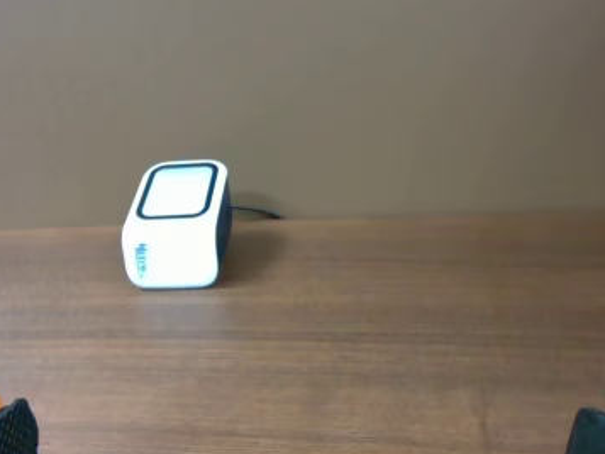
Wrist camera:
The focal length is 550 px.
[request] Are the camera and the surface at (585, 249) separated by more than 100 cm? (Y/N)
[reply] N
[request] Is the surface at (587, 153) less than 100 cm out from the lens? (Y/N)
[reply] Y
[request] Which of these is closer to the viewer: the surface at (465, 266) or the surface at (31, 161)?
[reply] The surface at (465, 266)
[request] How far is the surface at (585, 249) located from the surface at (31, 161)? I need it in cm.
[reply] 61.0 cm
